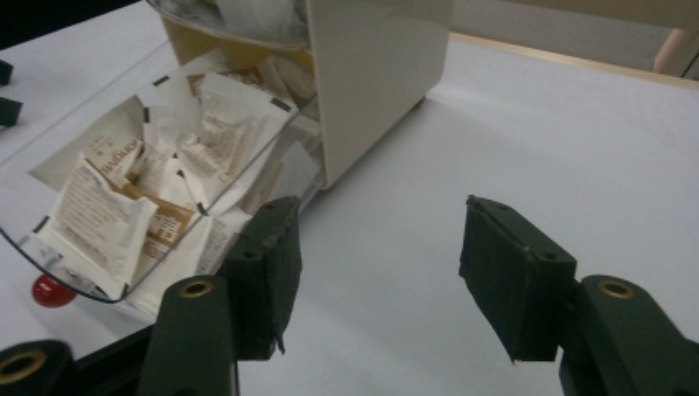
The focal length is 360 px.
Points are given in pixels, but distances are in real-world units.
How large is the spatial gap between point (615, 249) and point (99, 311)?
0.29 meters

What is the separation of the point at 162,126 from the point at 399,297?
0.536 ft

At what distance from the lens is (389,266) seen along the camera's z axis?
20.2 centimetres

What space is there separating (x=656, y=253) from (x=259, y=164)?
0.23m

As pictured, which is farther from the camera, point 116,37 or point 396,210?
point 116,37

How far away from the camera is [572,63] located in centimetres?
35.4

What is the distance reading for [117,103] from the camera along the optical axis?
204 millimetres

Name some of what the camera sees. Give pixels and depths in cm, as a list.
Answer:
- red knob [51, 291]: 15.7 cm
- box [371, 75]: 20.3 cm

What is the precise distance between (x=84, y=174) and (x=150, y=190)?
0.03m

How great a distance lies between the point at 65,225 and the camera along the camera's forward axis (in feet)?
0.55

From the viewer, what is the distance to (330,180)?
21.6 cm

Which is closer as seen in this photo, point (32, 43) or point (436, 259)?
point (436, 259)

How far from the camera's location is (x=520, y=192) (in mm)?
238

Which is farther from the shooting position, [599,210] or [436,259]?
[599,210]

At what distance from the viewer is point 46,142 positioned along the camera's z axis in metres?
0.18

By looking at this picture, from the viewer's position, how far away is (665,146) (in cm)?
26.7

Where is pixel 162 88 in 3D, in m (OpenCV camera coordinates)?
(-0.114, -0.067, 0.217)

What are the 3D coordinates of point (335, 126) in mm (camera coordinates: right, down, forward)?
(-7, -39, 194)
